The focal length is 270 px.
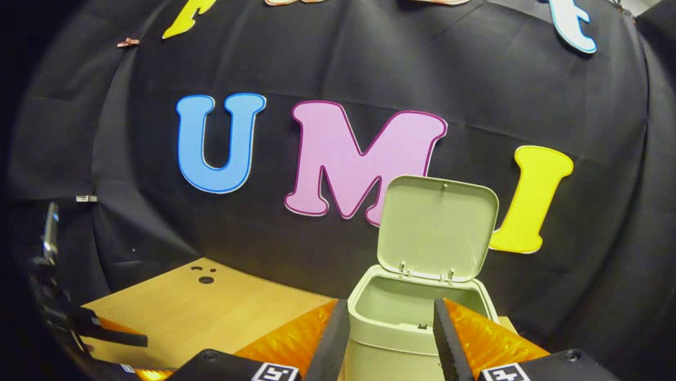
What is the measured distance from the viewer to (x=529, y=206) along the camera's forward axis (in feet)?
1.550

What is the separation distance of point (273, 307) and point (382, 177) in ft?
1.690

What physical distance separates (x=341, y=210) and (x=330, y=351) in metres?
0.513

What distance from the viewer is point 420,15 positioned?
18.00 inches

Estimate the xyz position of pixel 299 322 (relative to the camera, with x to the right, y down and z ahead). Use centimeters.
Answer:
(-2.3, 7.4, 11.4)

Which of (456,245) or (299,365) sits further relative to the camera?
(456,245)

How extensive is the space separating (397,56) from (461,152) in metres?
0.283

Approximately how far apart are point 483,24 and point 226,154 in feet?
2.428

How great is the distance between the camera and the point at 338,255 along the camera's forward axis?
2.173 ft

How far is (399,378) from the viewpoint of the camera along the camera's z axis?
0.252m

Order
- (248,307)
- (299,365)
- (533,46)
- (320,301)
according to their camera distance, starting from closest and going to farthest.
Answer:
(299,365) → (533,46) → (248,307) → (320,301)

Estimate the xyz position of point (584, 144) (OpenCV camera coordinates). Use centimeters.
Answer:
(56.2, -12.8, 39.3)

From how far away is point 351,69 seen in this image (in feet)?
1.727

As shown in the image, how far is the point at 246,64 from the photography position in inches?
23.21

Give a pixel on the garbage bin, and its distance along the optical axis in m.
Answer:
[392, 347], 0.249 m

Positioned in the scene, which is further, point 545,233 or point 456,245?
point 545,233

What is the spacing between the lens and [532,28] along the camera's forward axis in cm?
37.6

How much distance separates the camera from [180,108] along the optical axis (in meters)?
0.621
